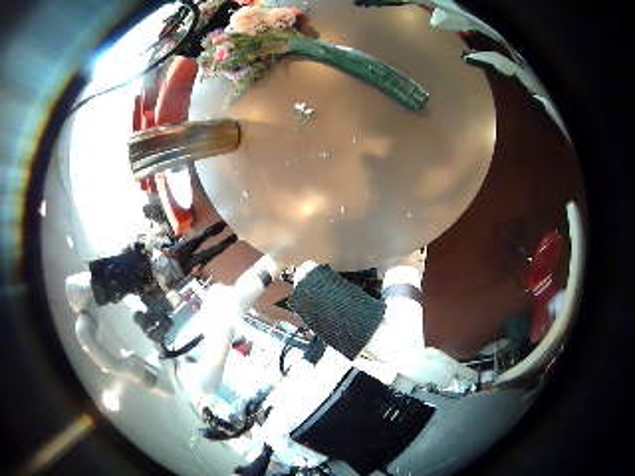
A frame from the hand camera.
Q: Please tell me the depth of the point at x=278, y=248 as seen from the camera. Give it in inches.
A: That's 19.5 in.
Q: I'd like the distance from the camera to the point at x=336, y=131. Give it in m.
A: Estimated at 0.247 m.
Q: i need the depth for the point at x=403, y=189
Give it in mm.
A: 244 mm or so.
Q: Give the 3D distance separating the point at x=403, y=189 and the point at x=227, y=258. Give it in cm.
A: Roughly 316.4 cm in a straight line.
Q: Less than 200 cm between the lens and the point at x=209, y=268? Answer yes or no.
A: no
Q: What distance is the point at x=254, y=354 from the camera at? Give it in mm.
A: It's 2955 mm away.
